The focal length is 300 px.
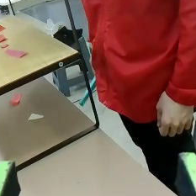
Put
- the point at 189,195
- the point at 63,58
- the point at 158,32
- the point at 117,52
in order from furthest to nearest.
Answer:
the point at 117,52, the point at 158,32, the point at 63,58, the point at 189,195

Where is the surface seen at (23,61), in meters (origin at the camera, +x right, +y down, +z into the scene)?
(-0.127, -0.061, 0.500)

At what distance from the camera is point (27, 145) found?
570 mm

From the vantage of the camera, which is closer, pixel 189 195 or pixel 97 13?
pixel 189 195

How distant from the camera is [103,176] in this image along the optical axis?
470mm

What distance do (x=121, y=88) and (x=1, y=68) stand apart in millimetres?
303

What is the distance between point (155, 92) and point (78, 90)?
1786 mm

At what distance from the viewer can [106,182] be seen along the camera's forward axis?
459 millimetres

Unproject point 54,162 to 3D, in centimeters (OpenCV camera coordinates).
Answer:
(-7.6, 11.3, 51.9)

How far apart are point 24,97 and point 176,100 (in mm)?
362

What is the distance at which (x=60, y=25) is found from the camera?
7.418ft

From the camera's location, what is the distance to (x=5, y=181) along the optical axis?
12.4cm

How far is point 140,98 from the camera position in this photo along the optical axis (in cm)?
69.4

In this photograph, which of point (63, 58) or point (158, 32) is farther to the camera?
point (158, 32)

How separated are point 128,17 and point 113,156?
0.909 feet

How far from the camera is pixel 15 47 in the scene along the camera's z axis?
1.852ft

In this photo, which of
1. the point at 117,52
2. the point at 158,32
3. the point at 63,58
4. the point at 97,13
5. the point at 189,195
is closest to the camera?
the point at 189,195

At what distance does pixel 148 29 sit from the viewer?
1.956 feet

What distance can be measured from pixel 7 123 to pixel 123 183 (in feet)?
1.034

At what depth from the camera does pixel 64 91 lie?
2397 mm

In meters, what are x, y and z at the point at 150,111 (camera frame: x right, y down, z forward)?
(0.125, 0.033, 0.718)

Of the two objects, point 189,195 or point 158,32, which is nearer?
point 189,195

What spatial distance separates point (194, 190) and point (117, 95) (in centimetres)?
63.3
